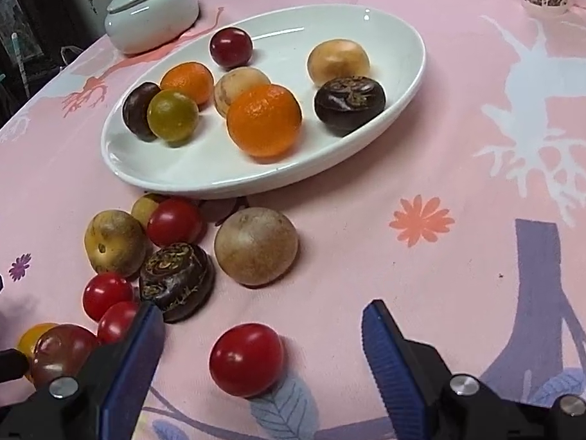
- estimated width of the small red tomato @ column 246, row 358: 0.03 meters.
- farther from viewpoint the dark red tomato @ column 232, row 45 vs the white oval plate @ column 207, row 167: The dark red tomato.
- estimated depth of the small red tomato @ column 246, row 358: 0.15 meters.
